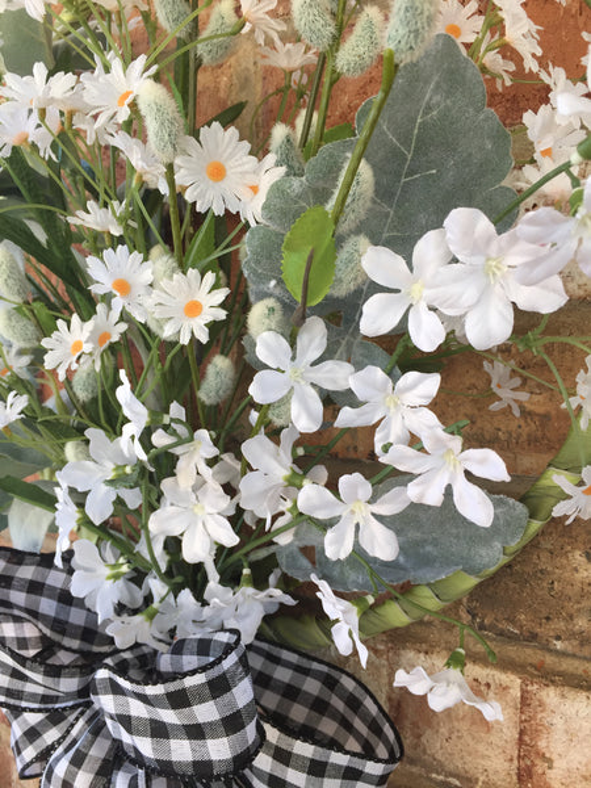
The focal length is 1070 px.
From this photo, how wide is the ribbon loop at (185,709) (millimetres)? 61 mm
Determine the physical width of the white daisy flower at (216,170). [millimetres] 32 mm
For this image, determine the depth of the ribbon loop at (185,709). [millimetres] 430 mm
